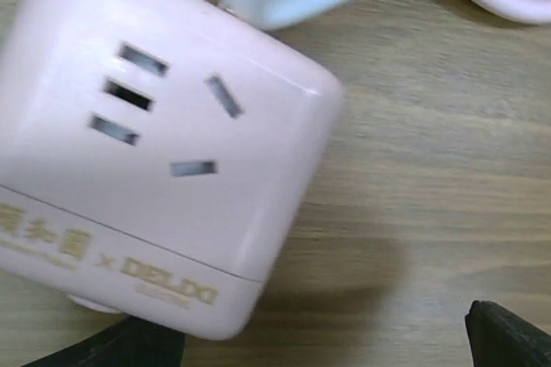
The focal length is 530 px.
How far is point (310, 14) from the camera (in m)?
0.104
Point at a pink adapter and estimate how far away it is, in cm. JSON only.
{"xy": [147, 137], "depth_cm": 8.7}
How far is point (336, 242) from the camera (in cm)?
16.3
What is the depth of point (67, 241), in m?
0.089
